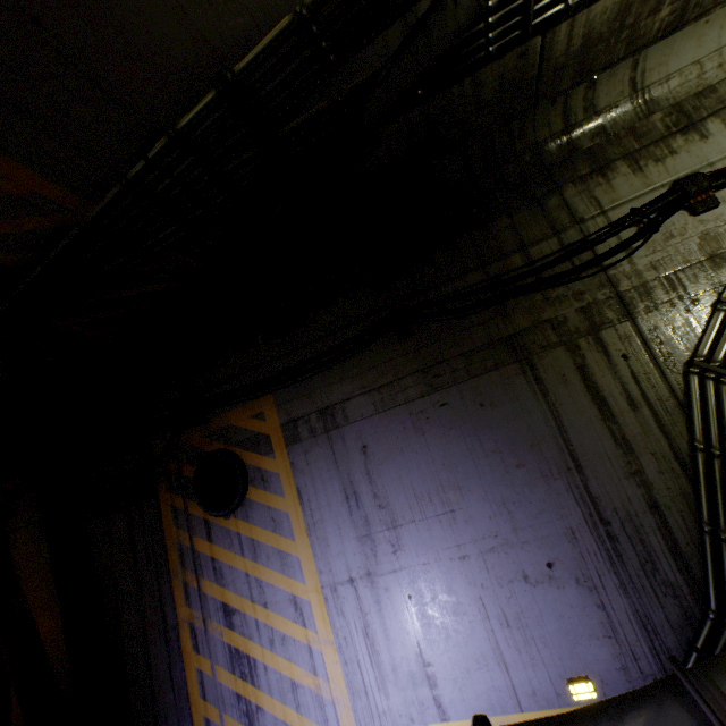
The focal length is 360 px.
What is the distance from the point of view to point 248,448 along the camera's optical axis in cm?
462

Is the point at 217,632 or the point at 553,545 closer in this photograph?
the point at 553,545

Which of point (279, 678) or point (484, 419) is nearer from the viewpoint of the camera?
point (484, 419)

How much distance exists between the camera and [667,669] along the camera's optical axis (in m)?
2.96

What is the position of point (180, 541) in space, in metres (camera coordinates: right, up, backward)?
(-2.38, -2.33, -4.74)

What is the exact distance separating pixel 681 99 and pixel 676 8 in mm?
793

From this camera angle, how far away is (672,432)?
3197 mm

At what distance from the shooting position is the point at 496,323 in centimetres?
385

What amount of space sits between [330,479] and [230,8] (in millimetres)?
4039

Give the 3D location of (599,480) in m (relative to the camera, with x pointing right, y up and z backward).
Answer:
(2.16, -1.07, -3.32)

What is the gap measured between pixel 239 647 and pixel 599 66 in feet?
23.5

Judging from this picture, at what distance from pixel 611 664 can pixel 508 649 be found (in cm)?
82

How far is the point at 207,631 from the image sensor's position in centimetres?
440

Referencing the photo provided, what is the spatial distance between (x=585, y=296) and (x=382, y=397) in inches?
91.0

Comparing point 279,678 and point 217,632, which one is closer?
point 279,678

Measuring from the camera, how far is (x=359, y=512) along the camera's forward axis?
4.02 metres

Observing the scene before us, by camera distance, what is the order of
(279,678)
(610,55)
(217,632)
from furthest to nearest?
(217,632) → (279,678) → (610,55)

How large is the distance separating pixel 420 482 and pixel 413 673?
181 cm

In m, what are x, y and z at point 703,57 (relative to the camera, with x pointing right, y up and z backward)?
(3.29, 2.95, -3.50)

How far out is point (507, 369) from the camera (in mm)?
3738

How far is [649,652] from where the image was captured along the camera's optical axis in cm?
301

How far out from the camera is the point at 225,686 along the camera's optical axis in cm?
421

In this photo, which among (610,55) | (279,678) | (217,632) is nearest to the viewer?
(610,55)
